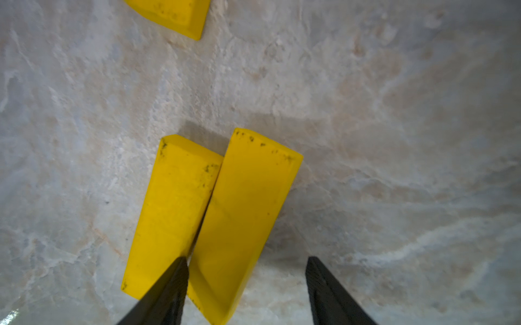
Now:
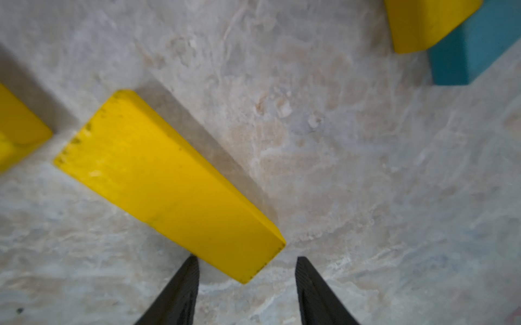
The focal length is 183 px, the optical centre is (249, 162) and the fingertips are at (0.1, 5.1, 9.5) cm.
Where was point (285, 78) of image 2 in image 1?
[373, 5]
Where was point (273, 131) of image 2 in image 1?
[384, 62]
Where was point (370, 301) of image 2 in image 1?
out of view
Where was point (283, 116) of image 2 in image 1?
[389, 42]
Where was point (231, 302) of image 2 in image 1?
[419, 272]
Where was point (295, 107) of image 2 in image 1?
[399, 23]
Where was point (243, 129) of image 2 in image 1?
[350, 81]
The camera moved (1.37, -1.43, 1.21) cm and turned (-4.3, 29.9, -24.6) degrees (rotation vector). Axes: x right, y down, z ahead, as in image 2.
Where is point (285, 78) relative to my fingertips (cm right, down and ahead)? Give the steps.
Same point in image 1: (373, 5)
Lens distortion: small, but non-square pixels can throw off triangulation
Depth by eye ≈ 7.8 cm
Right of the camera ≈ 1.6 cm
Down from the camera ≈ -3.4 cm
Offset = (right, down, depth) - fingertips = (1.6, -3.4, 7.8) - (0.1, 5.1, 9.5) = (1.5, -8.5, -1.7) cm
If I closed now, would that point be between the fingertips? no
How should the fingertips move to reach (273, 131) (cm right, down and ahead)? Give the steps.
Same point in image 1: (384, 62)
Lens distortion: small, but non-square pixels can throw off triangulation
Depth by eye ≈ 8.5 cm
Right of the camera = (x - centre x) * depth / focal length = (273 - 249) * 8.5 / 183 = 1.1 cm
Down from the camera = (y - centre y) * depth / focal length = (131 - 162) * 8.5 / 183 = -1.4 cm
Offset = (right, down, depth) - fingertips = (1.1, -1.4, 8.5) - (0.1, 5.1, 9.5) = (1.0, -6.5, -1.0) cm
If I closed now, would that point be between the fingertips? no
